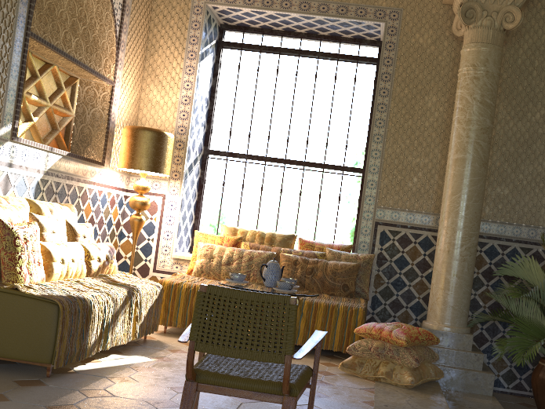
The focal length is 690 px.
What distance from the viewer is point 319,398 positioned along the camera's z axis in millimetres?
6792

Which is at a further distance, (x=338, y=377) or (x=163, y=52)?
(x=163, y=52)

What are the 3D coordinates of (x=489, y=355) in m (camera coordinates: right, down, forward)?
(3.25, 2.26, 10.12)

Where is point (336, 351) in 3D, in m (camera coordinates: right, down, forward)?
(0.85, 1.96, 9.17)

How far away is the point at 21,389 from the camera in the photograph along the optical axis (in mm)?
5902

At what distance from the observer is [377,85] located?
10.6 metres

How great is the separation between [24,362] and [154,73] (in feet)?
19.4

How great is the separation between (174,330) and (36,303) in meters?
3.76

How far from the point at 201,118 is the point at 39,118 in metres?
3.25

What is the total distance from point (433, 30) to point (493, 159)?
7.13 feet

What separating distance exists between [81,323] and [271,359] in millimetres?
3092

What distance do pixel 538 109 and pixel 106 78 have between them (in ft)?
20.6

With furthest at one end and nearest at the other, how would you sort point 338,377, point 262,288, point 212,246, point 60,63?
point 212,246 → point 60,63 → point 338,377 → point 262,288

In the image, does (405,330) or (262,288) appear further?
(405,330)

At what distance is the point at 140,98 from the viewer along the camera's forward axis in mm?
11185

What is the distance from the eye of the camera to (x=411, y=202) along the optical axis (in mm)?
10437

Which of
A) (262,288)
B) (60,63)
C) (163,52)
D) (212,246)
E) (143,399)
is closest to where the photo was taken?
(143,399)

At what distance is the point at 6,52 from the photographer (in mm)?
7416

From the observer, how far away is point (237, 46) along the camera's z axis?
1199 centimetres

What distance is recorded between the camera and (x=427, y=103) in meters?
10.5

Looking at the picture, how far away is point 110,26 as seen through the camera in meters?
9.81

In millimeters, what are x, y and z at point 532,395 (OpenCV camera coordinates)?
(3862, 2836, 9979)

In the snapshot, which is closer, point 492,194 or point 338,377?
point 338,377
